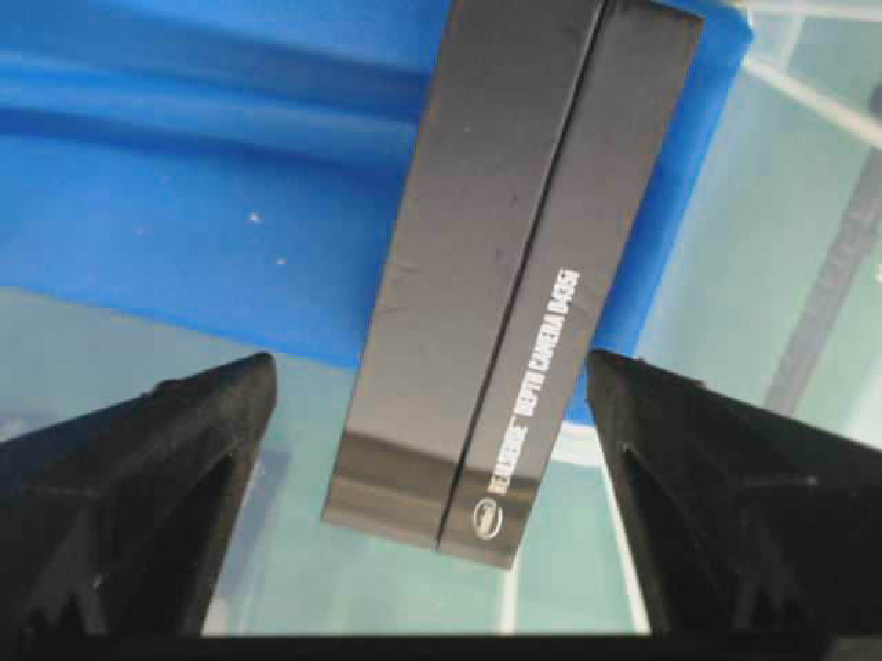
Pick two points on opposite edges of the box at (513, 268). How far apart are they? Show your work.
Physical span ≈ 5.1 cm
Edges: (393, 237), (608, 293)
Span in pixels = √((608 − 393)² + (293 − 237)²) = 222 px
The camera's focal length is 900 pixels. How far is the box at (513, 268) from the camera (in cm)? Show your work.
Distance from the camera = focal length × physical span ÷ span in pixels = 900 × 5.1 ÷ 222 = 20.7 cm
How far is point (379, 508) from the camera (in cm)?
23.1
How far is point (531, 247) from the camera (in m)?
0.204
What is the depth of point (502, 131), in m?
0.196
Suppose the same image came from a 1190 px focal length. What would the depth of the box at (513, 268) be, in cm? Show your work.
Distance from the camera = focal length × physical span ÷ span in pixels = 1190 × 5.1 ÷ 222 = 27.3 cm
